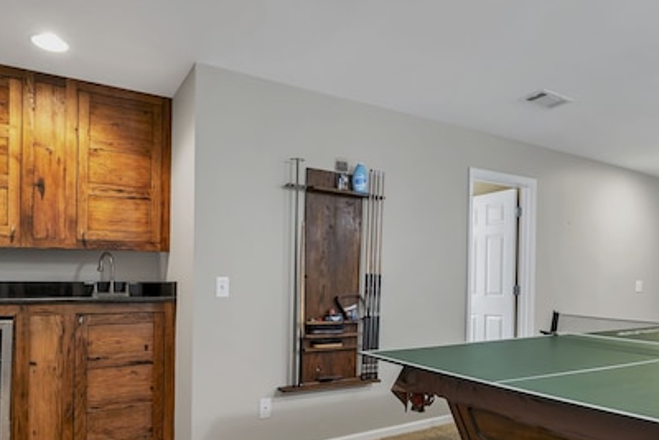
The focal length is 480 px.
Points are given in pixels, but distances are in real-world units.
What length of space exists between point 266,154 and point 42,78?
1.38m

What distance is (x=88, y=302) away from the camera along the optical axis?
282 cm

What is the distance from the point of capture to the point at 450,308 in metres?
3.76

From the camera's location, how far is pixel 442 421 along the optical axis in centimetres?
363

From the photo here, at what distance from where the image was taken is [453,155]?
3918 mm

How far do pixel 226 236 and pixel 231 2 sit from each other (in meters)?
1.23

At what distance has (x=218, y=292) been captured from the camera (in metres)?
2.80

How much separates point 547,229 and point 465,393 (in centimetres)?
325

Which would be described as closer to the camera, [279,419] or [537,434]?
[537,434]

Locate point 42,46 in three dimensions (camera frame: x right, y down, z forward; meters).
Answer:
(-1.51, -0.89, 2.65)

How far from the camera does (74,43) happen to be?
2626 mm

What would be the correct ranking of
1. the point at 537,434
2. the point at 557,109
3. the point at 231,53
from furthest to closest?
1. the point at 557,109
2. the point at 231,53
3. the point at 537,434

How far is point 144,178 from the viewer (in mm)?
3213

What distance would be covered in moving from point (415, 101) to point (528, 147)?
151 cm

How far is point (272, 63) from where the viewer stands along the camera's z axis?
2.88m

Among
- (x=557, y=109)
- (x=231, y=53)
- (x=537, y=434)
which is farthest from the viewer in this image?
(x=557, y=109)

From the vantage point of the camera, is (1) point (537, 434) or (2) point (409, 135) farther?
(2) point (409, 135)

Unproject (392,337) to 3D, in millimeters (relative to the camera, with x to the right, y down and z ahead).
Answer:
(462, 858, 3441)

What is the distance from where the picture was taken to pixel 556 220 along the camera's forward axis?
14.7 feet

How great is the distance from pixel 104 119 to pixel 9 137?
0.53 meters

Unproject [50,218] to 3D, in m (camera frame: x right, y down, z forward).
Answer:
(-1.66, 0.00, 2.90)

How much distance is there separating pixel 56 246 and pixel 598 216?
4722mm

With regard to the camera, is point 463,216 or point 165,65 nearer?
point 165,65
